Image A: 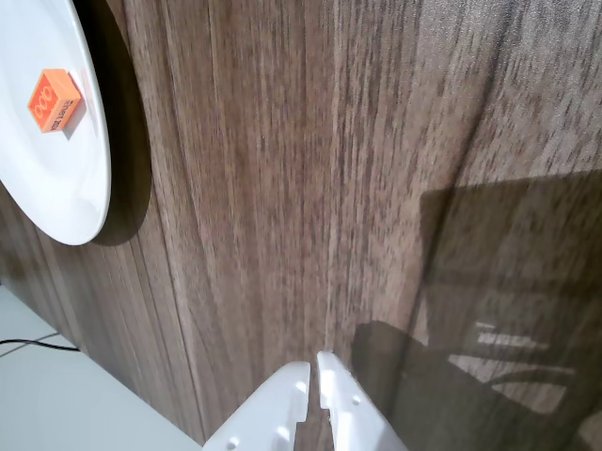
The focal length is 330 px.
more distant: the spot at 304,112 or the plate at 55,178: the plate at 55,178
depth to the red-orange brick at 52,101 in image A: 0.176 m
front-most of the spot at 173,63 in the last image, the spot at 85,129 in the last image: the spot at 173,63 in the last image
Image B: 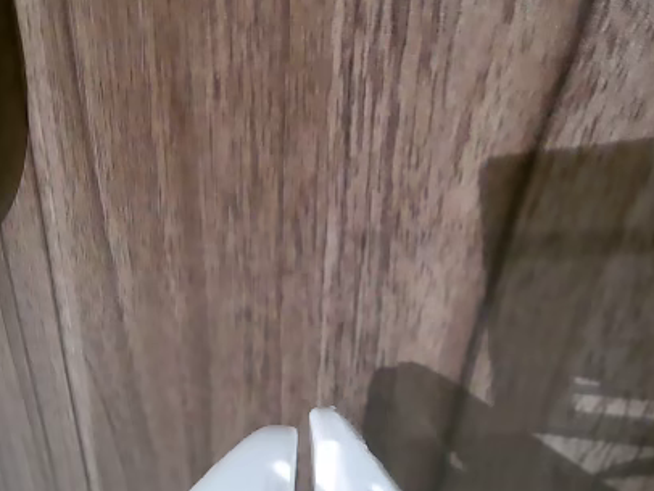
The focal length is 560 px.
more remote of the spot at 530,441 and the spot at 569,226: the spot at 530,441
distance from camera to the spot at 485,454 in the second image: 0.142 m
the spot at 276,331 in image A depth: 0.174 m
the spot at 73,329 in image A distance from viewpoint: 0.387 m
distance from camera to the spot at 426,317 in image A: 0.122 m
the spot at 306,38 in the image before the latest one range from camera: 0.107 m
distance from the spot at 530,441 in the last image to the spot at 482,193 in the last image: 0.059 m
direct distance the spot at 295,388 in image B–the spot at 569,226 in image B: 0.085 m
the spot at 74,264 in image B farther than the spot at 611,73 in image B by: 0.089 m
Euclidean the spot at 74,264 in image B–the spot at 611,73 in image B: 0.165 m
